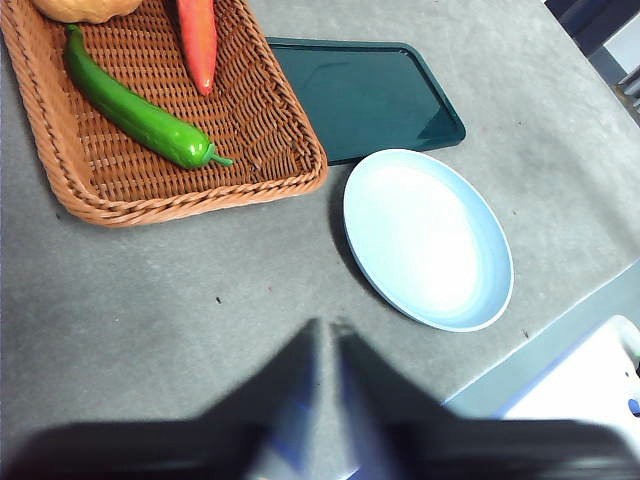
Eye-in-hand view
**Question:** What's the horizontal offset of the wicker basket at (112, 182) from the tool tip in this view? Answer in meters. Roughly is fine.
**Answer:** The side-to-side move that centers the gripper on the wicker basket at (112, 182) is 0.16m to the left.

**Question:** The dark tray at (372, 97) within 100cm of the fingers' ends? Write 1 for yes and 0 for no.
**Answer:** 1

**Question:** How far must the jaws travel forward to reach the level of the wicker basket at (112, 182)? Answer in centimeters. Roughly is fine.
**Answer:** The fingertips would draw level with the wicker basket at (112, 182) after a forward move of 21cm.

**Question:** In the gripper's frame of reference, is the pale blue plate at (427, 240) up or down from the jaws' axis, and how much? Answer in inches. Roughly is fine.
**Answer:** For the arm to point straight at the pale blue plate at (427, 240), its up/down shift in the tool frame is 4in down.

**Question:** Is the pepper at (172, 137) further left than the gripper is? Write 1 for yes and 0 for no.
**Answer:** 1

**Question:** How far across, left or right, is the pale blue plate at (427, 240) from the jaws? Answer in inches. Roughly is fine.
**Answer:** Centering the tool tip on the pale blue plate at (427, 240) calls for a sideways translation of 4in to the right.

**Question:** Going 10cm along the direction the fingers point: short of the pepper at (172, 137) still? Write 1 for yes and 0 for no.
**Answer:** 1

